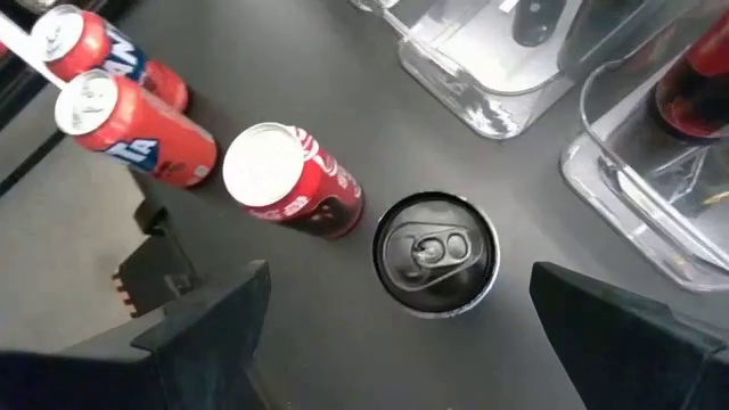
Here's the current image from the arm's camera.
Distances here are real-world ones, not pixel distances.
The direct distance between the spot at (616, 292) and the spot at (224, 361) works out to 8.9 cm.
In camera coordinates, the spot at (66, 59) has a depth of 29.0 cm.
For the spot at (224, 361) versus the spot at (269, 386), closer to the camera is the spot at (224, 361).
